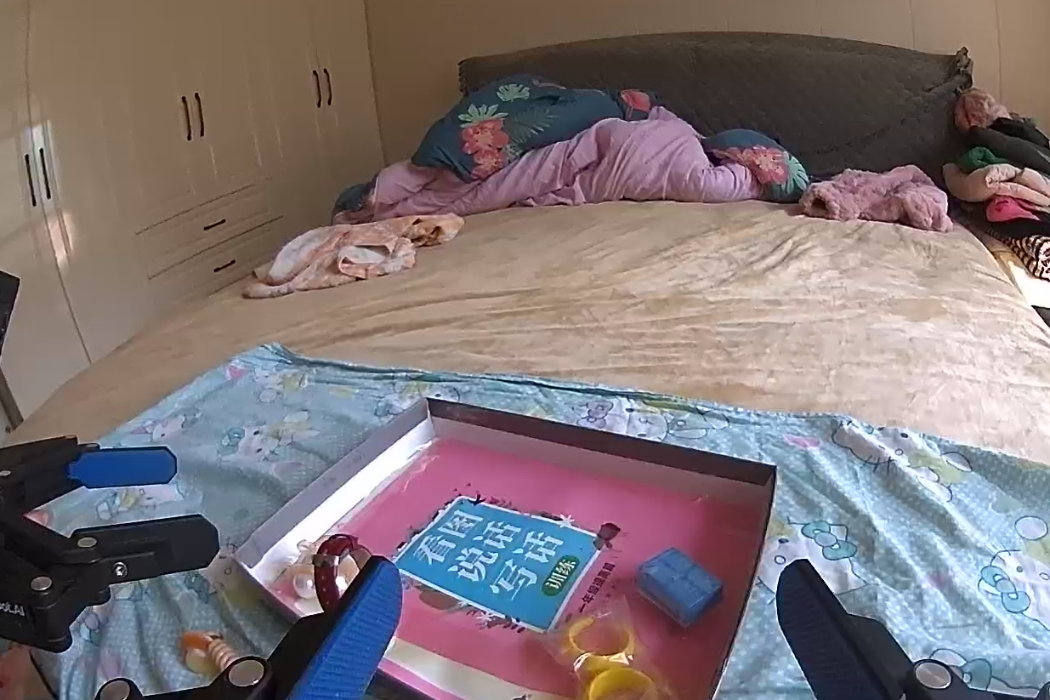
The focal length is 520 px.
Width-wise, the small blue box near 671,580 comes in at 31 millimeters.
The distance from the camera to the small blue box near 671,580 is 276 millimeters.
